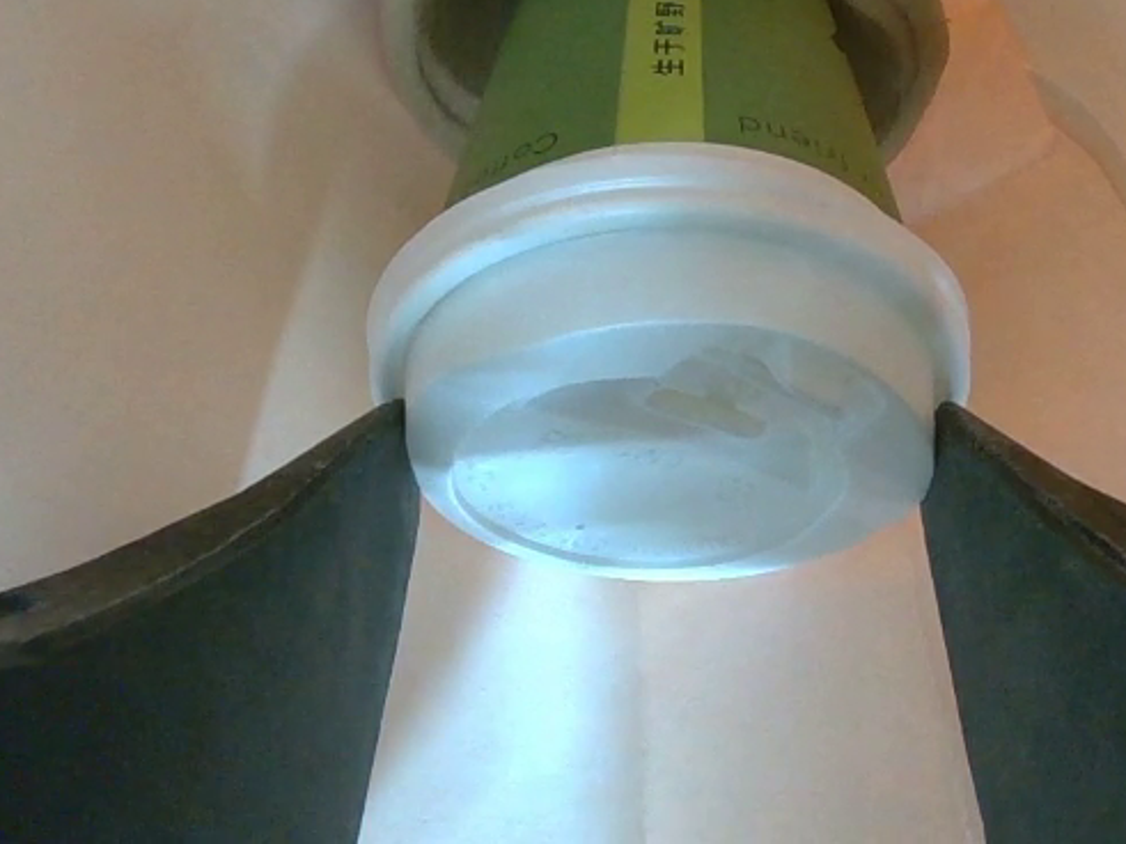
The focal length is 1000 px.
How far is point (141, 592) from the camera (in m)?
0.079
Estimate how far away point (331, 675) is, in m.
0.108
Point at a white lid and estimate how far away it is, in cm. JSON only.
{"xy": [668, 329], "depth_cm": 12.1}
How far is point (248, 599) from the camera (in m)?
0.089
